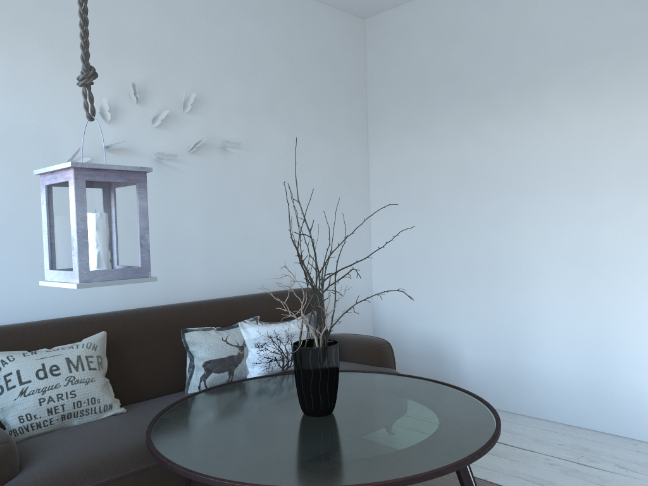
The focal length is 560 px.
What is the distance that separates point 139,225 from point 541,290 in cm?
264

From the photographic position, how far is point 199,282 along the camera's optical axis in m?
3.26

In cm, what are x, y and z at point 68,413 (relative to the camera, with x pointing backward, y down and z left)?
(-224, 64, 102)

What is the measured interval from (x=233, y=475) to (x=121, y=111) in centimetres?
206

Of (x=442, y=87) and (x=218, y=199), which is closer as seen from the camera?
(x=218, y=199)

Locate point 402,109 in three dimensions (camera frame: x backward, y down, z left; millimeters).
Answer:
(-4083, -1049, -569)

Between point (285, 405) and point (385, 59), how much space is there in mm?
2877

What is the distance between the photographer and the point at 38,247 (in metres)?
2.64

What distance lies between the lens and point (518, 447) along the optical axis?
3020mm

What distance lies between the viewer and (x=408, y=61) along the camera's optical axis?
402 centimetres

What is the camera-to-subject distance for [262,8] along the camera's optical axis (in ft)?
11.8

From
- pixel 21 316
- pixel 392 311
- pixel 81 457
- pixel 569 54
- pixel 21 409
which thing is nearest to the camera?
pixel 81 457

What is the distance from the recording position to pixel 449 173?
12.6 feet

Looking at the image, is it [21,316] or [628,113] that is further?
[628,113]

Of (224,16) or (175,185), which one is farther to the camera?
(224,16)

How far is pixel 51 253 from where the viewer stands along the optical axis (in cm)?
153

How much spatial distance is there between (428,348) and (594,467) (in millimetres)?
1443

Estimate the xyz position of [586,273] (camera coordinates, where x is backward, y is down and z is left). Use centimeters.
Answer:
(-322, 12, -151)

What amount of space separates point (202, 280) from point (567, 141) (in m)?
2.27

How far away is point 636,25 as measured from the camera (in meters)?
2.98

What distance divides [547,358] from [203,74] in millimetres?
2665

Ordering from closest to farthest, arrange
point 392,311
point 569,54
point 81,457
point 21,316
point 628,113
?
point 81,457 < point 21,316 < point 628,113 < point 569,54 < point 392,311

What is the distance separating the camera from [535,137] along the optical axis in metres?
3.40
